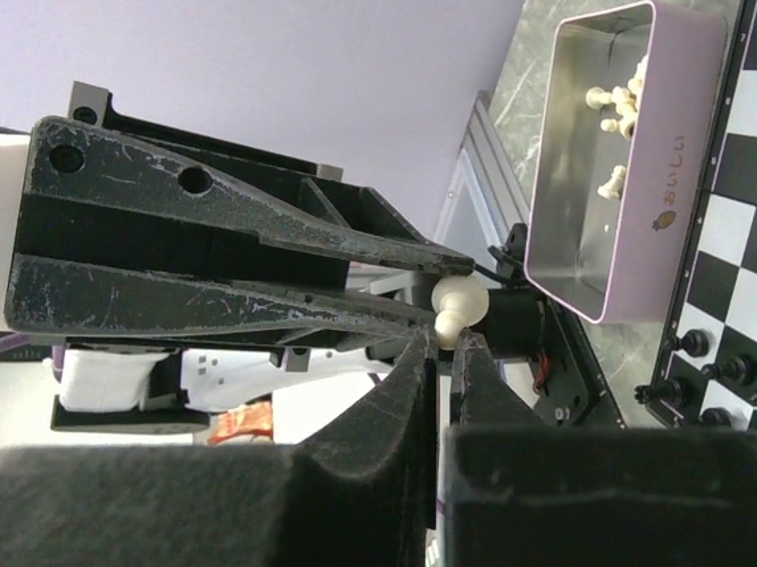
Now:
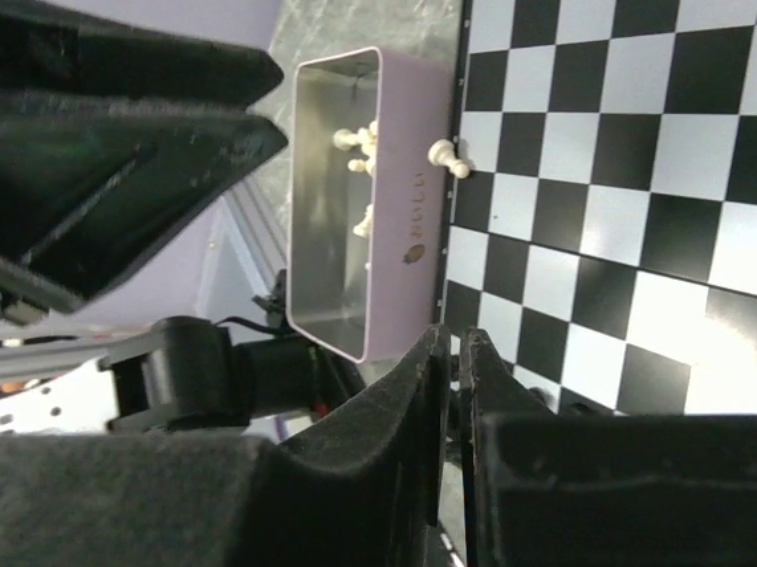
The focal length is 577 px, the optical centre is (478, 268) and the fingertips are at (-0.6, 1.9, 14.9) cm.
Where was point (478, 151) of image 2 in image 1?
[755, 115]
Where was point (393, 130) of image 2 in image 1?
[658, 89]
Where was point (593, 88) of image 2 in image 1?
out of view
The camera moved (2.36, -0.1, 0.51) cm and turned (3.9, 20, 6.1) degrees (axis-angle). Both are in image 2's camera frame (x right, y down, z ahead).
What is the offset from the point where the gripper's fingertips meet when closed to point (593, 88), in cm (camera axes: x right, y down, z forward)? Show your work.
Match in image 1: out of view, so can't triangulate
Depth by eye ≈ 25.7 cm
Right of the camera = (x - centre x) * depth / focal length = (593 - 478) * 25.7 / 577 = 5.1 cm
Down from the camera = (y - centre y) * depth / focal length = (88 - 268) * 25.7 / 577 = -8.0 cm
From the fingertips = (right, down, depth) - fingertips = (5.1, -8.0, 25.7) - (-0.6, 1.9, 14.9) = (5.7, -9.9, 10.8) cm
Would closing now pinch that exact spot? no
